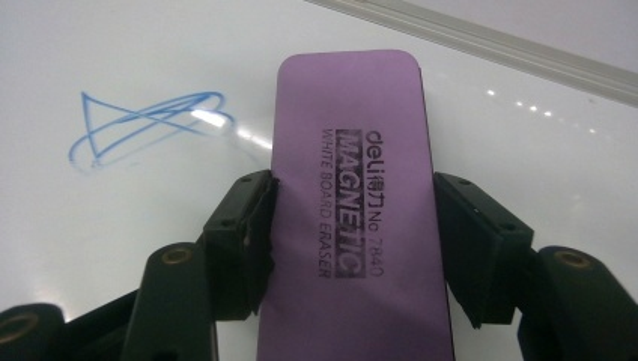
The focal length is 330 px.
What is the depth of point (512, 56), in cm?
15.0
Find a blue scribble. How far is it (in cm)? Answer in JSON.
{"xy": [158, 116], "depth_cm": 14.3}
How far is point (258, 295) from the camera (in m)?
0.077
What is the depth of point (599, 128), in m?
0.137
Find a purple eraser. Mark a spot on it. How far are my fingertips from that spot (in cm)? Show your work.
Where the fingertips would meet: pixel (344, 199), depth ≈ 11.2 cm
Purple eraser: pixel (355, 303), depth ≈ 7.9 cm
Ahead = object depth - fingertip depth = 7.9 - 11.2 = -3.3 cm
Right of the fingertips ≈ 0.0 cm
Down from the fingertips ≈ 2.3 cm
Distance = √(ahead² + right² + down²) = √((-3.3)² + 0.0² + 2.3²) = 4.0 cm
